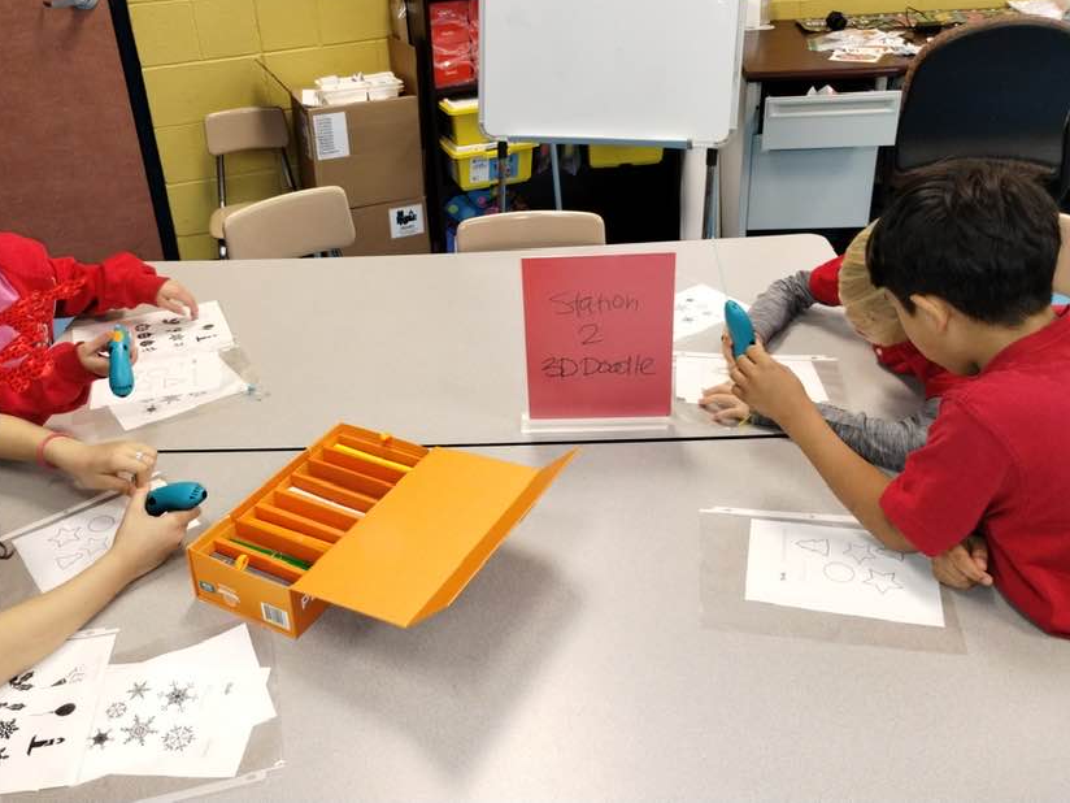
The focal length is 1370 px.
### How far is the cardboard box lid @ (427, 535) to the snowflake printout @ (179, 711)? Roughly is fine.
0.3 meters

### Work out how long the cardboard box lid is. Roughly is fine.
0.3 meters

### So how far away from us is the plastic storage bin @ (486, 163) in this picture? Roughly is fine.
3.8 meters

